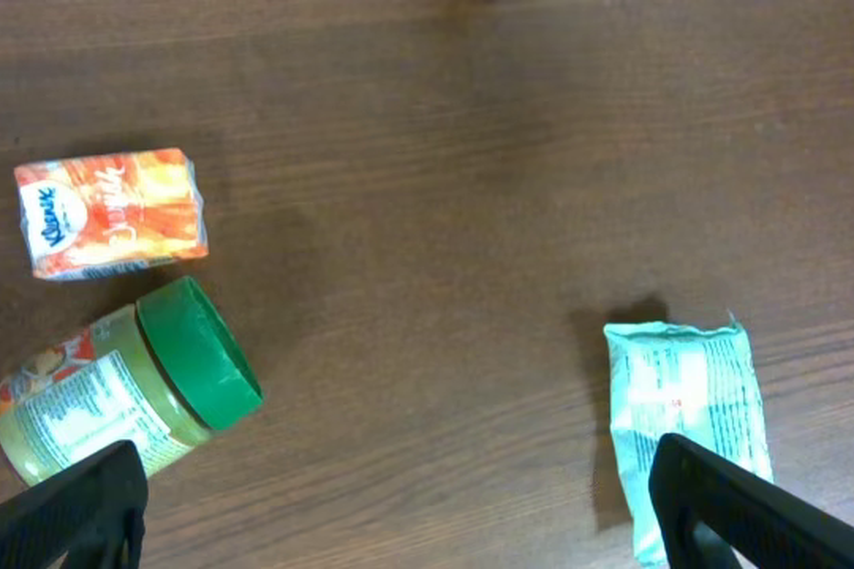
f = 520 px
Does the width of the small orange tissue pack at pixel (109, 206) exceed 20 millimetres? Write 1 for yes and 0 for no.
1

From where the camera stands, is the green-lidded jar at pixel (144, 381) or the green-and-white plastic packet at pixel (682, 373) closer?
The green-lidded jar

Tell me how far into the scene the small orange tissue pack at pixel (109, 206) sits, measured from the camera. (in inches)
9.3 inches

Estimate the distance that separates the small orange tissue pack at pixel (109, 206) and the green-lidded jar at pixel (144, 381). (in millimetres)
96 millimetres

